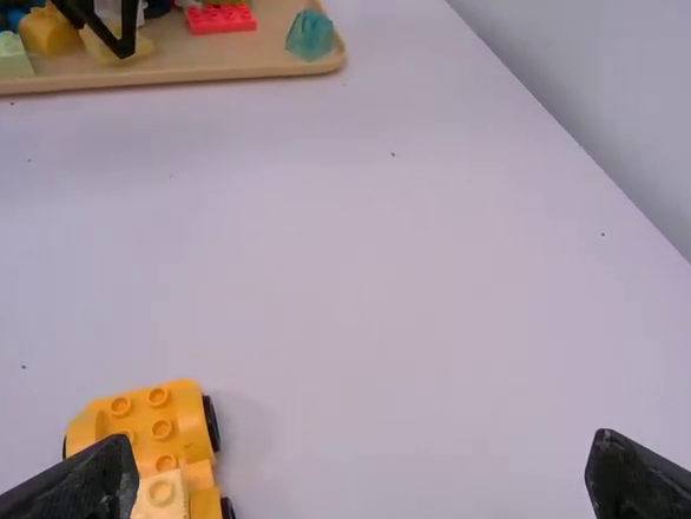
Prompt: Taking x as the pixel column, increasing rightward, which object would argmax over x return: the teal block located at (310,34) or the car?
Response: The teal block.

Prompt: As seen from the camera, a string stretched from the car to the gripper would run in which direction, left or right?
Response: Right.

